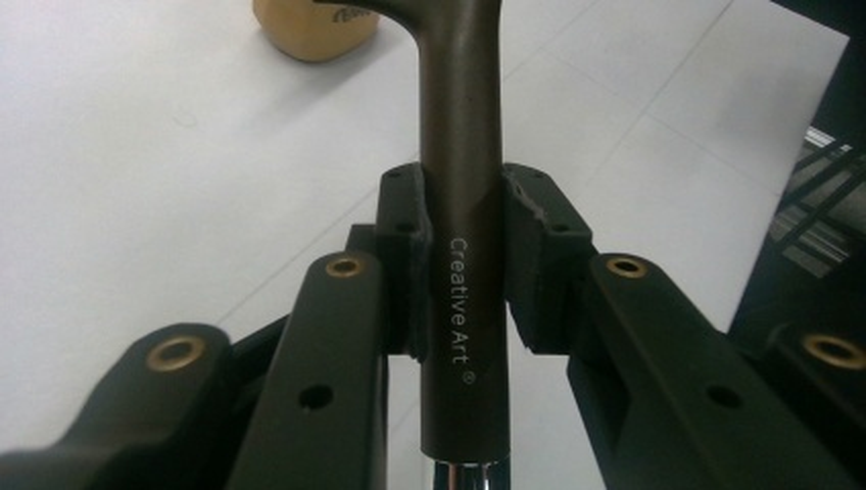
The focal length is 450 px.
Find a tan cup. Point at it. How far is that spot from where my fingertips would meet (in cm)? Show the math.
Where the fingertips would meet: at (452, 226), depth: about 10.8 cm
Tan cup: at (313, 31), depth: about 27.2 cm
Forward = object depth - fingertip depth = 27.2 - 10.8 = 16.4 cm
Right of the fingertips: about -7.8 cm
Down from the fingertips: about -12.7 cm
Straight-line distance = sqrt(forward^2 + right^2 + down^2) = sqrt(16.4^2 + (-7.8)^2 + (-12.7)^2) = 22.2 cm
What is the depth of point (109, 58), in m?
0.271
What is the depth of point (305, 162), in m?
0.256
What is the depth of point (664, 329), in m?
0.065
